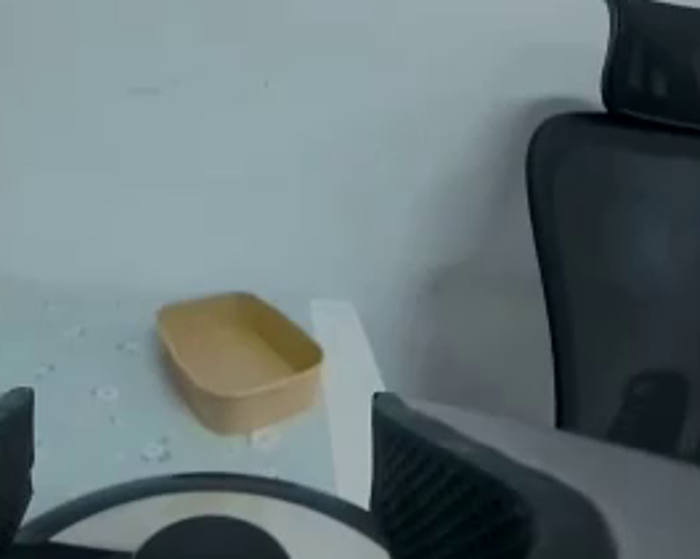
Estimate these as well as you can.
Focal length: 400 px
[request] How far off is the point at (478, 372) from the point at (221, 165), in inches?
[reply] 21.2 inches
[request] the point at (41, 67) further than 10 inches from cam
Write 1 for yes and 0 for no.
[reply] 1
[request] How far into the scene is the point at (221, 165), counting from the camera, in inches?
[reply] 20.2 inches
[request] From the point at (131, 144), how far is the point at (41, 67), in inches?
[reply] 7.5 inches
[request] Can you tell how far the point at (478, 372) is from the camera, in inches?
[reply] 28.2 inches
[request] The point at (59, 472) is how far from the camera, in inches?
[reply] 8.8 inches
